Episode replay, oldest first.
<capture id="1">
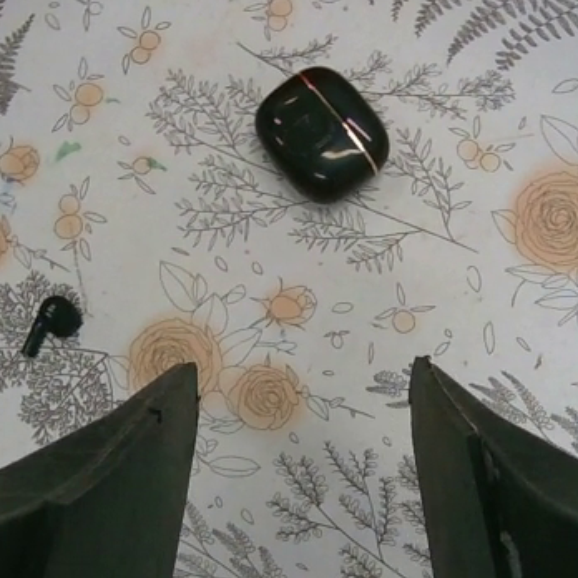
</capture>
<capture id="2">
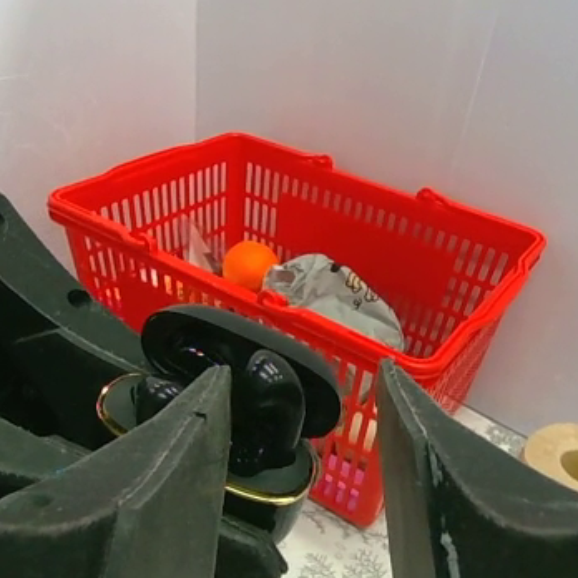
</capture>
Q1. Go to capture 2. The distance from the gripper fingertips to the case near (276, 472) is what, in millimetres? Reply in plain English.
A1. The distance from the fingertips to the case near (276, 472) is 22 mm.

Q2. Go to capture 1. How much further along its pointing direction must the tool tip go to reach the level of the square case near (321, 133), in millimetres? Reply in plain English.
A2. The remaining forward travel before the fingers are even with the square case near (321, 133) is 132 mm.

